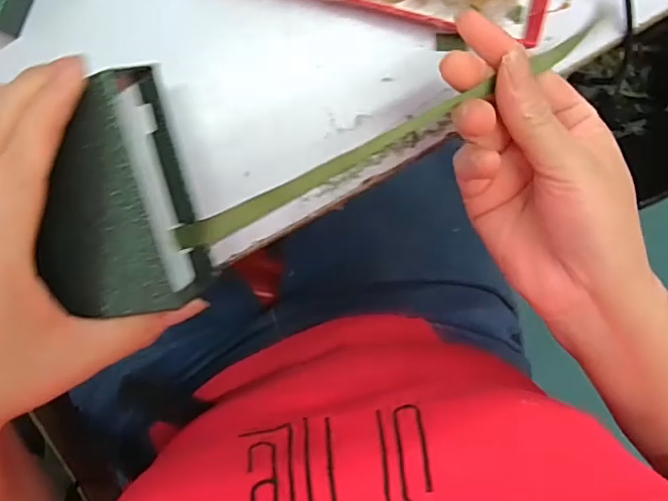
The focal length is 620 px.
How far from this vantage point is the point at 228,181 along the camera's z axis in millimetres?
318

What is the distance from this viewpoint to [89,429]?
478mm

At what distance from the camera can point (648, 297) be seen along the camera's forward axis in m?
0.259

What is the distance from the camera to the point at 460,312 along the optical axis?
1.411ft

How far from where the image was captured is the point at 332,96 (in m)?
0.315

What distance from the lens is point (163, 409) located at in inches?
17.10

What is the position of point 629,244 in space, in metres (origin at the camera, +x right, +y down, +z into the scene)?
(0.129, 0.001, 0.249)

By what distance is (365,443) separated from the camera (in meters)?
0.266

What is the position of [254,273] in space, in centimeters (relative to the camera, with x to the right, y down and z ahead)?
(-7.7, 2.2, 59.6)

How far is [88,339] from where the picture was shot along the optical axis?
0.235 meters

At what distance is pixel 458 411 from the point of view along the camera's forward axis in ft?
0.912
